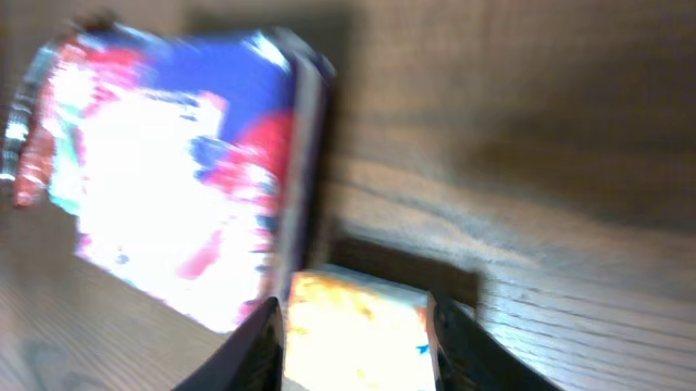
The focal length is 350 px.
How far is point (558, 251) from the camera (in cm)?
12.7
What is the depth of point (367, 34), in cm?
16.0
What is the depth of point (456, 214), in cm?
14.5
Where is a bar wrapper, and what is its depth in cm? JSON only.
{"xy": [177, 118], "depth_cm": 13.9}
